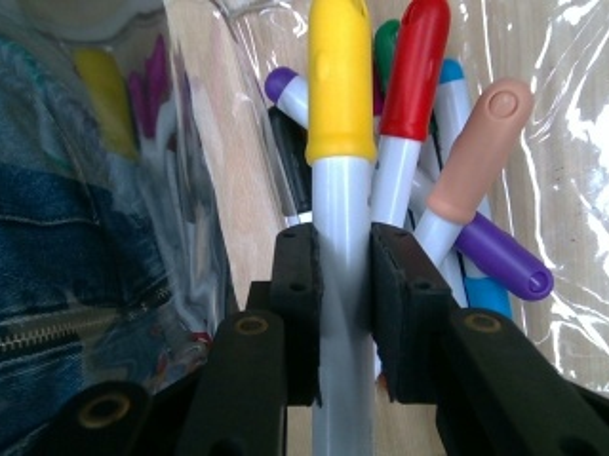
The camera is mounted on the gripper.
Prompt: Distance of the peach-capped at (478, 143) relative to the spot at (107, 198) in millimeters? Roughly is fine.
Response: Approximately 200mm.

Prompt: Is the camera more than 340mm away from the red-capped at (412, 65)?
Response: Nope.

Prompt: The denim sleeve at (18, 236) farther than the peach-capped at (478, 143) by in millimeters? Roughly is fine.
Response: Approximately 51mm.

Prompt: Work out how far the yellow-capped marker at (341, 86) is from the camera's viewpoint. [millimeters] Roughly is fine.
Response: Approximately 105mm.

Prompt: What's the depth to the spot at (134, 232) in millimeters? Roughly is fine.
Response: Approximately 240mm.

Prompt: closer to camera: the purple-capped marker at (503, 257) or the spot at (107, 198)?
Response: The purple-capped marker at (503, 257).

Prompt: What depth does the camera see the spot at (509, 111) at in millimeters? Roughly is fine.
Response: Approximately 126mm.

